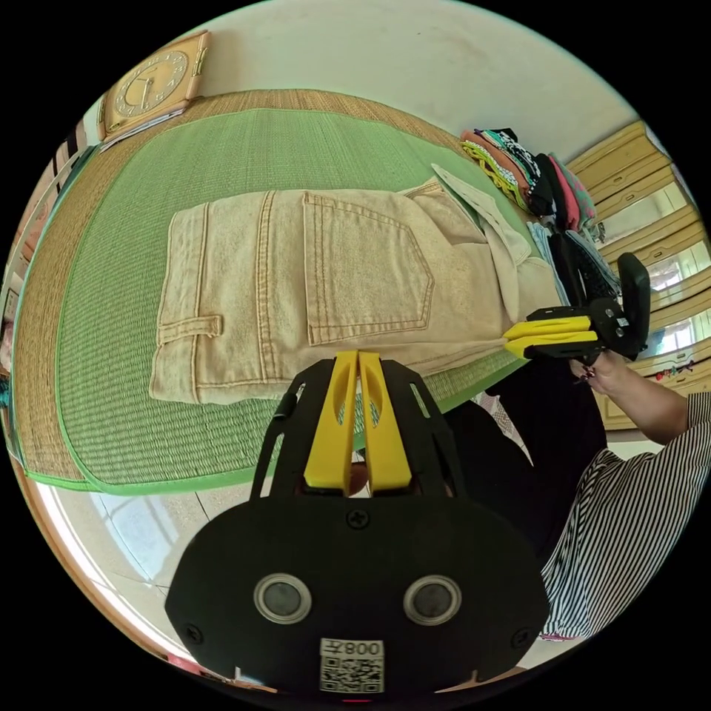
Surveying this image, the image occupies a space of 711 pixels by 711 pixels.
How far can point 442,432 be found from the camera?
7.7 centimetres

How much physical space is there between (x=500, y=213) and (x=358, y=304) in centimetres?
58.5

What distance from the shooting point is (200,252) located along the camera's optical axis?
140 mm

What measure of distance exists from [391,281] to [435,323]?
74 millimetres

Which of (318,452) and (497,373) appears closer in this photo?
(318,452)

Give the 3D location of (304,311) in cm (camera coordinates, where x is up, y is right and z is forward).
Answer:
(4.5, -4.8, 17.6)

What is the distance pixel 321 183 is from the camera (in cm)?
22.2

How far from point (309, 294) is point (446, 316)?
17.5cm

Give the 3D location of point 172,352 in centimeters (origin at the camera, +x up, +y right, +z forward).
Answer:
(0.8, -14.7, 12.4)

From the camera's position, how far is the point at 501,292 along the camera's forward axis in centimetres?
31.3

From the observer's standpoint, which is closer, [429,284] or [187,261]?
[187,261]

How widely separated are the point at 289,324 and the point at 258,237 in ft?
0.30

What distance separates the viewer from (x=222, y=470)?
5.54 inches

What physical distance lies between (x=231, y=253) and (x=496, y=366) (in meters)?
0.36

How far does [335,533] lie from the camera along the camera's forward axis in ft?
0.14

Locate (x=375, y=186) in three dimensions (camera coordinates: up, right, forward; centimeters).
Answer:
(27.4, 2.5, 25.3)

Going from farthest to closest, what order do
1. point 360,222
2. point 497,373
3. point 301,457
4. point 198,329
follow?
point 497,373, point 360,222, point 198,329, point 301,457

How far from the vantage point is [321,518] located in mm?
47

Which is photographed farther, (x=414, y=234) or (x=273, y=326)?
(x=414, y=234)

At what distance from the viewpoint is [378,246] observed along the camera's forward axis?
21.1 centimetres

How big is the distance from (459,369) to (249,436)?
241 millimetres

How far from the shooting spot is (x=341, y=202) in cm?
18.9

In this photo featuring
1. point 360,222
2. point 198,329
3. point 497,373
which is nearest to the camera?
point 198,329
